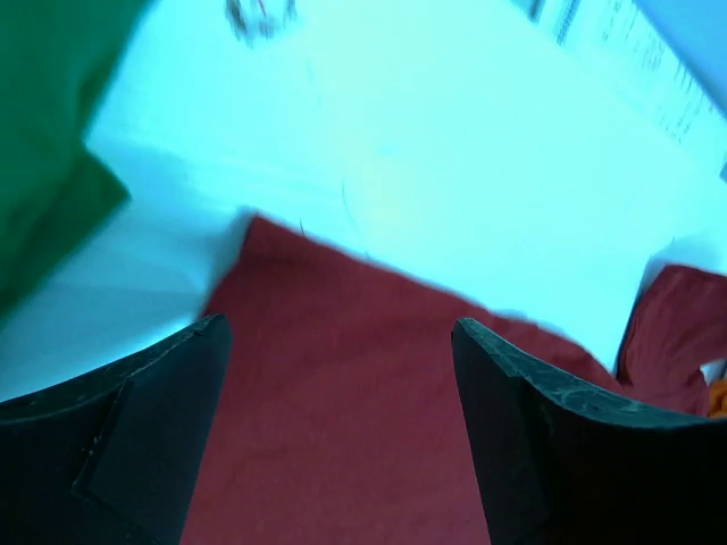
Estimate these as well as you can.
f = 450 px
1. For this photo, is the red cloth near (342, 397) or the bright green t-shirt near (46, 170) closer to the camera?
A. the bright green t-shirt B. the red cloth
A
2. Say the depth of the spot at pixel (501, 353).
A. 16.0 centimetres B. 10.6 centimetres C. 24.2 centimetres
B
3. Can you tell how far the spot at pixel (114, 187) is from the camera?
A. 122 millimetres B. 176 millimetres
A
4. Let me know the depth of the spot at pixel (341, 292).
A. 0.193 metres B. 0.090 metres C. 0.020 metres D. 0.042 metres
A
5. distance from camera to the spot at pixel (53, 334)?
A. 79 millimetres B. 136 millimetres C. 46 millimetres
B
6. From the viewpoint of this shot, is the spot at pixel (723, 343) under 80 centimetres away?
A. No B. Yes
B
